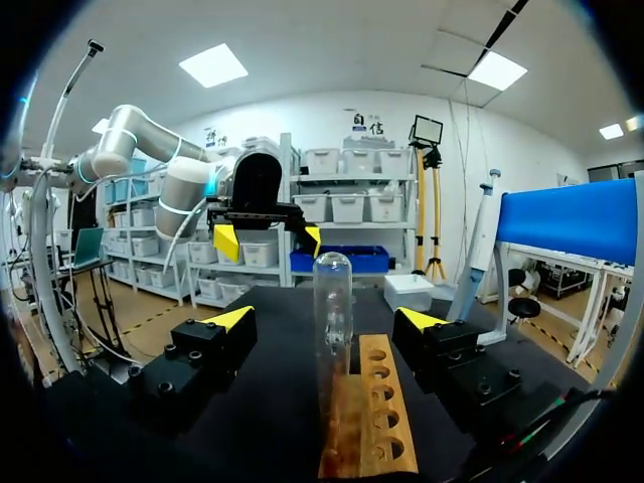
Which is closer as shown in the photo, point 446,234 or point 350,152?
point 350,152

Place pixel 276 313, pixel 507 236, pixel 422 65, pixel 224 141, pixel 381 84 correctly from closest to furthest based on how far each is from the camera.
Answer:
pixel 507 236
pixel 276 313
pixel 422 65
pixel 381 84
pixel 224 141

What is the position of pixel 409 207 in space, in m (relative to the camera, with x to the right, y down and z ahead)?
(0.853, -0.278, 2.069)

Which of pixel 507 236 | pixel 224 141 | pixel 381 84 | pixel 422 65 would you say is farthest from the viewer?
pixel 224 141

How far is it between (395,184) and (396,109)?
52.82 inches

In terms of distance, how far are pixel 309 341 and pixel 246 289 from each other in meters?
1.717

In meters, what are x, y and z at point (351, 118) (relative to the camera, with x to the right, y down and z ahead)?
(0.300, -1.383, 2.245)

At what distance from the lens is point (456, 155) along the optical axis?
214.0cm

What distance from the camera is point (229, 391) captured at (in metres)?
0.211

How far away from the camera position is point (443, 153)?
2157 millimetres

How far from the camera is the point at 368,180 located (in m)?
1.888

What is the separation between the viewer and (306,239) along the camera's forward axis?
25.5cm

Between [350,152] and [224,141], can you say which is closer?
[350,152]

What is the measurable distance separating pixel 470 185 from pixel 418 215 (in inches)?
48.07

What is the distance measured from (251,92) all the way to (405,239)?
8.523ft

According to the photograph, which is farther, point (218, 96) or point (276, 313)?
point (218, 96)

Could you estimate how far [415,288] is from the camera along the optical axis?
47.0 centimetres

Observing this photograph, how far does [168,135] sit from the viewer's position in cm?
45.4

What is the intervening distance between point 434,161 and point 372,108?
1.079 m

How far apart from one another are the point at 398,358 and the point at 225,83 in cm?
285.8

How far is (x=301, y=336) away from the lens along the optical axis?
1.276ft

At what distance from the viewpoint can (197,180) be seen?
0.337 meters

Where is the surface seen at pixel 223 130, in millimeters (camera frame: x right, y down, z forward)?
(-1400, -1426, 2410)
